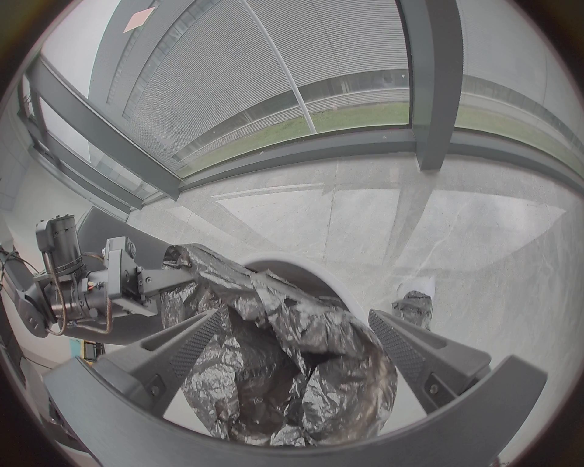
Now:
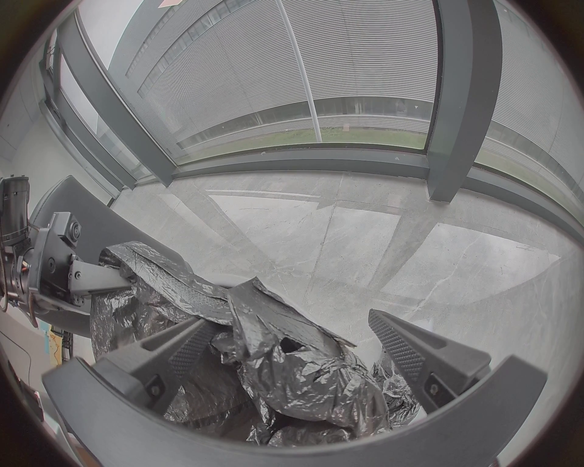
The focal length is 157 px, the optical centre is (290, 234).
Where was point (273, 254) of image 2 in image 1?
[288, 241]
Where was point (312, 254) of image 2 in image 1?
[321, 235]
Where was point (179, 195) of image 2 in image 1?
[189, 206]
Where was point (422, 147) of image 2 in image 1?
[406, 121]
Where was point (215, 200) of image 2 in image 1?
[224, 204]
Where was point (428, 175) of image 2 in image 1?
[416, 147]
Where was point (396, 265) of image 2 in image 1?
[396, 233]
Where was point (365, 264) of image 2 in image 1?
[368, 237]
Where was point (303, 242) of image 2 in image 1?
[312, 227]
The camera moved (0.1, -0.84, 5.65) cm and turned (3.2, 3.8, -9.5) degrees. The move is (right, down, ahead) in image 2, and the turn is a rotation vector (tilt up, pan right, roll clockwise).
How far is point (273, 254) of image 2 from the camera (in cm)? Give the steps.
In image 1: (288, 241)
Lens distortion: small
Corrected for the turn = (288, 241) rotated by (-3.2, -3.8, 9.5) degrees = (276, 249)
Shift in y = 249 - 254 = -5 px, too small to triangulate
Depth: about 40.3 cm
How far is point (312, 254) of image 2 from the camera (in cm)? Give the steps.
In image 1: (321, 235)
Lens distortion: small
Corrected for the turn = (321, 235) rotated by (-3.2, -3.8, 9.5) degrees = (309, 248)
Shift in y = 248 - 254 = -6 px, too small to triangulate
Depth: about 37.0 cm
